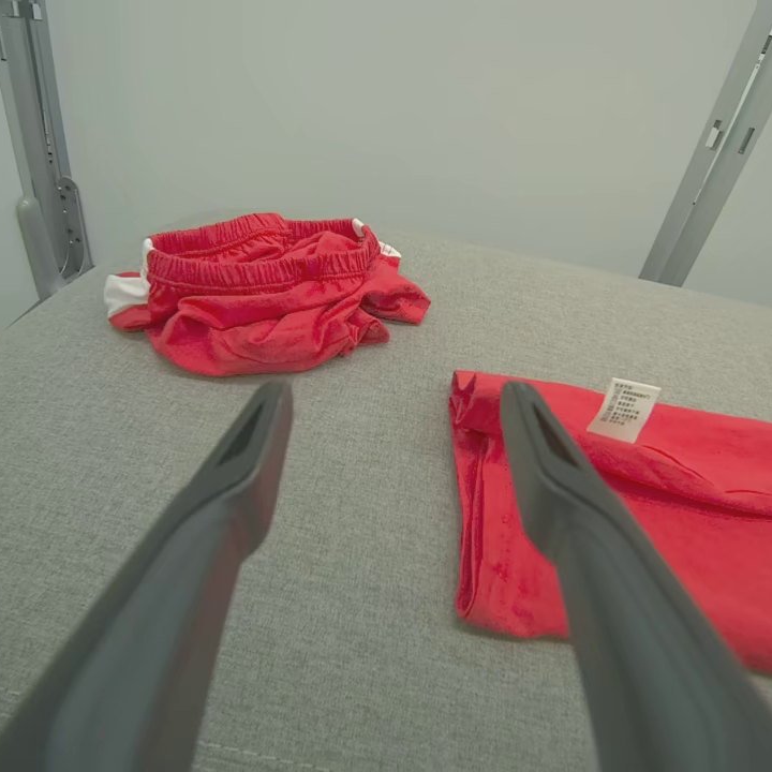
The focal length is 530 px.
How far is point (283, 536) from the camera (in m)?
0.238
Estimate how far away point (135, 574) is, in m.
0.065
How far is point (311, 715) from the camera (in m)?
0.195
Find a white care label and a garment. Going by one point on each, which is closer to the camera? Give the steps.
White care label: pixel (629, 400), depth ≈ 24.7 cm
Garment: pixel (263, 291), depth ≈ 31.7 cm
Compare the depths: 24.7 < 31.7
Answer: white care label
